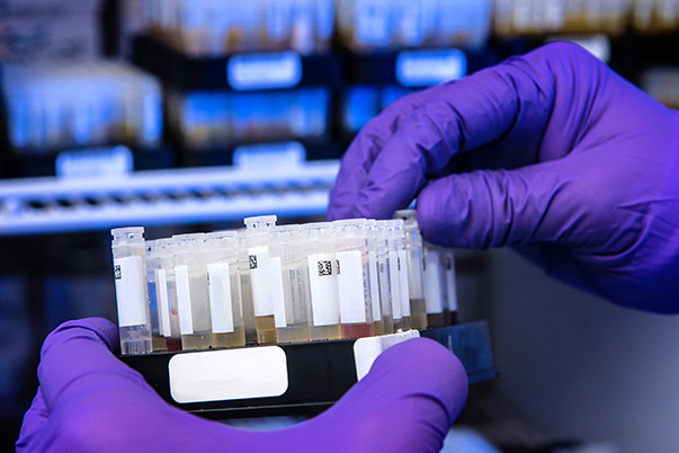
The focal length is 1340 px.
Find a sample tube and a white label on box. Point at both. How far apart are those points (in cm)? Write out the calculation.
Sample tube: at (261, 276), depth ≈ 41.3 cm
White label on box: at (229, 374), depth ≈ 39.3 cm
Difference across the image ≈ 2.9 cm
Depth difference = 41.3 - 39.3 = 2.0 cm
Total distance = √(difference across the image² + depth difference²) = √(2.9² + 2.0²) = 3.5 cm
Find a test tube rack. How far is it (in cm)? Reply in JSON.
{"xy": [300, 371], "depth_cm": 39.4}
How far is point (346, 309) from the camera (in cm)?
40.8
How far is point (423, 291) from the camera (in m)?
0.441
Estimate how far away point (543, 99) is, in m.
0.486
